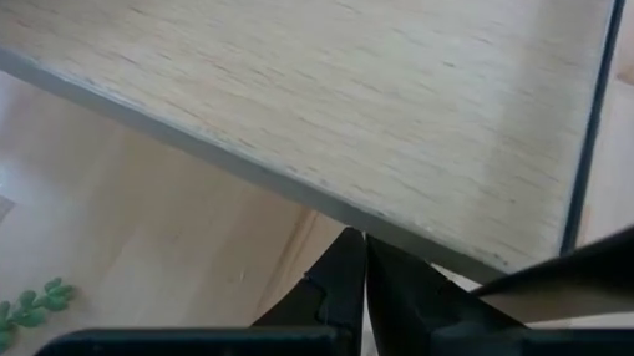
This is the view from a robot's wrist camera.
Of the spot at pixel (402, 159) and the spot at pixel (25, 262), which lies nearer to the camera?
the spot at pixel (402, 159)
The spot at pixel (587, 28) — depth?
around 8.3 cm
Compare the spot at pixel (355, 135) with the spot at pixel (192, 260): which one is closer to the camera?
the spot at pixel (355, 135)
